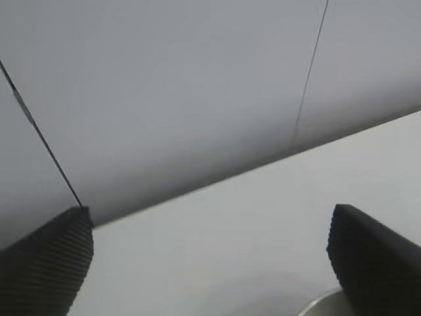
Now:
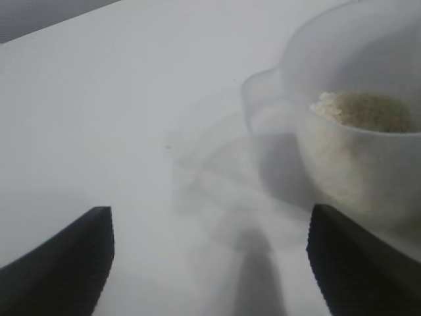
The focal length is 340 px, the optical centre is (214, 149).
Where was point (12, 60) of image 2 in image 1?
out of view
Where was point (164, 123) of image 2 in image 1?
out of view
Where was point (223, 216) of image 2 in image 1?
out of view
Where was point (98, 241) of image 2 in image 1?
on the gripper
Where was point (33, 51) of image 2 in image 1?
out of view
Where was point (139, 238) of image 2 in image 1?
out of view
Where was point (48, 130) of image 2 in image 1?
out of view
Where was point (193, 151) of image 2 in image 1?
out of view
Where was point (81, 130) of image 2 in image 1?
out of view
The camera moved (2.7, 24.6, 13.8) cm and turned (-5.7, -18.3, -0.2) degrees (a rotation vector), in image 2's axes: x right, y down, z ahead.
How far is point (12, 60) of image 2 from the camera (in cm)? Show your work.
Same point in image 1: out of view, so can't triangulate
Depth by eye ≈ 35.2 cm
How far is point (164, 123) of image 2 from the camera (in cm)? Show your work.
Same point in image 1: out of view, so can't triangulate
Depth by eye ≈ 23.7 cm
